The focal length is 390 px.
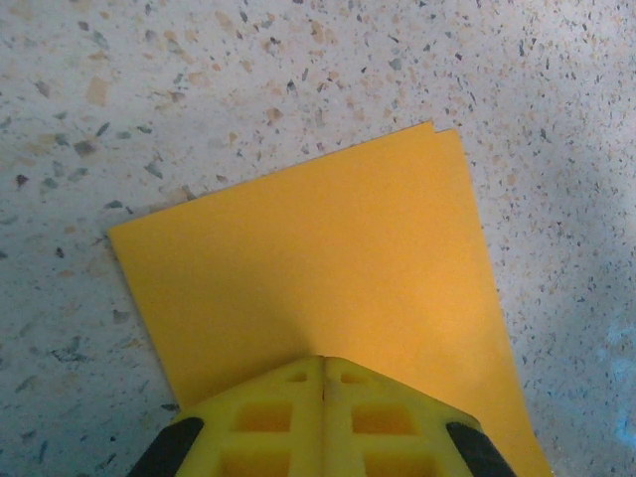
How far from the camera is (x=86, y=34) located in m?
0.073

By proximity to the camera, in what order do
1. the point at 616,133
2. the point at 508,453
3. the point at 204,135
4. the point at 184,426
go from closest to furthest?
the point at 184,426
the point at 204,135
the point at 508,453
the point at 616,133

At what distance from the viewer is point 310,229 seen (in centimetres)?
9.5

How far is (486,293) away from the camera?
0.415 feet

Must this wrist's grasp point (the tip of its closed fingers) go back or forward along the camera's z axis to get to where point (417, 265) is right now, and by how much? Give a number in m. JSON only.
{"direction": "forward", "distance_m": 0.019}

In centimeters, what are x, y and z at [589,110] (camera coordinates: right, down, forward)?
(11.5, -5.4, 16.2)

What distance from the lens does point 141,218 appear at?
77mm

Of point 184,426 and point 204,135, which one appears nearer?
point 184,426

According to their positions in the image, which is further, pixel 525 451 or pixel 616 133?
pixel 616 133

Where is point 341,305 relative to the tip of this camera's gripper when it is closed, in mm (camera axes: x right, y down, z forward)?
(5, -17, 6)

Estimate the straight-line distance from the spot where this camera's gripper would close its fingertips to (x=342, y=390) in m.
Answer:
0.020

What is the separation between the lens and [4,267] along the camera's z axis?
0.218ft

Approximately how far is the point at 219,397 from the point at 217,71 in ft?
0.224

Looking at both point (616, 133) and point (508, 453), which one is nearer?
point (508, 453)

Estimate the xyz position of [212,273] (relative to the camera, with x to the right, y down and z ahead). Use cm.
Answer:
(-2.3, 0.8, 8.3)

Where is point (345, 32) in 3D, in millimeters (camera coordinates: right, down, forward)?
(7, -55, 102)

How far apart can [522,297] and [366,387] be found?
0.289 feet

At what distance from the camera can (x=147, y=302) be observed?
77mm

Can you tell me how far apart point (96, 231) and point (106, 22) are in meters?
0.041

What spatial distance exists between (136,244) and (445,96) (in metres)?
0.098

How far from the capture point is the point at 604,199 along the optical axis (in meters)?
0.166

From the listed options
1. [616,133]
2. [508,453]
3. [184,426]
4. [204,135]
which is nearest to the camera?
[184,426]

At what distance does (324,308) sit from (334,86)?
57 millimetres

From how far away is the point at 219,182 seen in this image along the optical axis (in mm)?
85

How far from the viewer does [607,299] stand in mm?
165

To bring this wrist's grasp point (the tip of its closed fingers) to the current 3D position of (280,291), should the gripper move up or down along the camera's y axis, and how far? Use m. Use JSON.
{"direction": "up", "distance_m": 0.022}

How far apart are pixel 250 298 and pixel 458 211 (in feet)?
0.235
